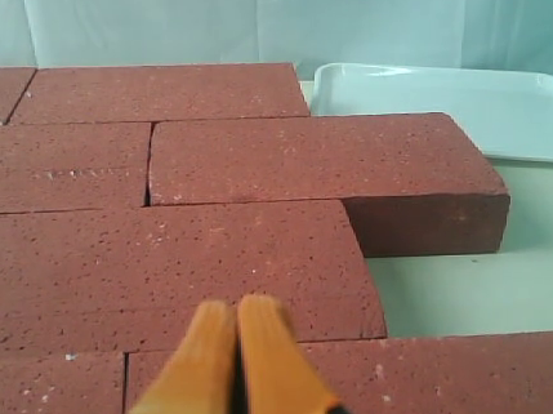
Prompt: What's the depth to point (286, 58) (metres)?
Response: 0.714 m

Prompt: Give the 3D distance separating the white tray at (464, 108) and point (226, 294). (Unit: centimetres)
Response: 40.3 cm

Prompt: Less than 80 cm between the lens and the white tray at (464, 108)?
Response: yes

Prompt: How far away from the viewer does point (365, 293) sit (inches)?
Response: 13.1 in

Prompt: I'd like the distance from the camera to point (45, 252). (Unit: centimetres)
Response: 35.3 cm

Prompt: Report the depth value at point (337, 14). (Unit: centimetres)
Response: 69.2 cm

